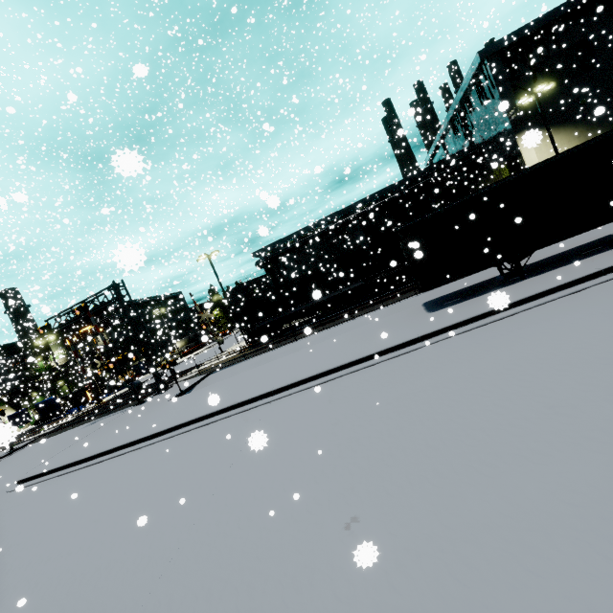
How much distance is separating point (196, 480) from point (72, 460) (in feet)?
33.8

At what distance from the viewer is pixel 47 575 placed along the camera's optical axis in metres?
6.04

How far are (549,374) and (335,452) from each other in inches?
165

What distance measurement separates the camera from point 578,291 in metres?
8.77

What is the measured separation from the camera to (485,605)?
2.68 metres

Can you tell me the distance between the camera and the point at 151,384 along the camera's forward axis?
33.4m

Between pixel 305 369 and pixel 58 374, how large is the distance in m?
64.9

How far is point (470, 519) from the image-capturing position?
3.50 m

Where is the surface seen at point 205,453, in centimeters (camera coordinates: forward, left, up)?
(869, 286, -417)

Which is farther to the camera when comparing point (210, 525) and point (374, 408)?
point (374, 408)

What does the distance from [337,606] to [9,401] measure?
235 ft

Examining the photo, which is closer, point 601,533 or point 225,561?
point 601,533

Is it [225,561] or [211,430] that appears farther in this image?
[211,430]

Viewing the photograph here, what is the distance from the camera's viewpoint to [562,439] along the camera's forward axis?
13.2ft

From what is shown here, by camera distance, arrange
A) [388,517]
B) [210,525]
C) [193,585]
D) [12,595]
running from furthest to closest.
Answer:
[12,595]
[210,525]
[193,585]
[388,517]

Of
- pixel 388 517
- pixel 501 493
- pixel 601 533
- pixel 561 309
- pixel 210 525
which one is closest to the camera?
pixel 601 533

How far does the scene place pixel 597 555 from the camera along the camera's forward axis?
2686 millimetres

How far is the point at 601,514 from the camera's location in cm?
298

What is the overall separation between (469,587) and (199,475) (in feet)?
20.9

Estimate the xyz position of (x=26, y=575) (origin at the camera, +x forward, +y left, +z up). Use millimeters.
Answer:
(6371, 5824, -5585)

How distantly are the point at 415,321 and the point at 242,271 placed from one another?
7889mm

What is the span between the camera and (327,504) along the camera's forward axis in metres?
4.68

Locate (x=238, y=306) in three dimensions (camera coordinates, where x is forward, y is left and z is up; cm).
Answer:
(2738, 603, 4)
